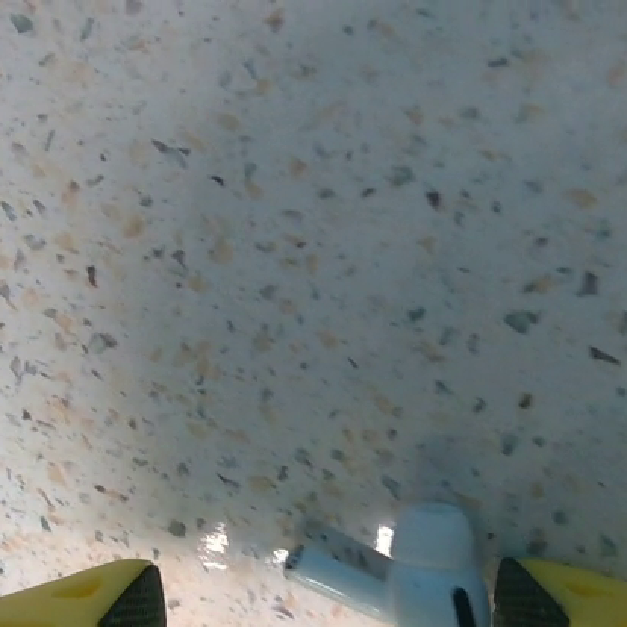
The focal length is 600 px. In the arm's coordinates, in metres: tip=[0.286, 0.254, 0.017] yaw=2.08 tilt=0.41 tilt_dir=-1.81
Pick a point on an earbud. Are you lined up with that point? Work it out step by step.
Earbud: at (427, 589)
Going straight down, the gripper lands at: (337, 573)
Error right in the picture ~ 0.016 m
Error up in the picture ~ 0.005 m, after correcting for the viewing angle (in raw pixels, the point is below the landing spot)
Picture right, in the arm's axes = (cos(yaw), sin(yaw)) = (cos(2.08), sin(2.08)) = (-0.487, 0.873)
Picture up, in the arm's axes = (-sin(yaw), cos(yaw)) = (-0.873, -0.487)
Move = error right * picture right + error up * picture up = 0.016 * (-0.487, 0.873) + 0.005 * (-0.873, -0.487) = (-0.012, 0.012) m
Goal = tip + move = (0.286, 0.254) + (-0.012, 0.012) = (0.274, 0.266) m
Length of the move = sqrt((-0.012)**2 + 0.012**2) = 0.017 m
Lined up (within 0.02 m)? 0.017 < 0.02, so yes
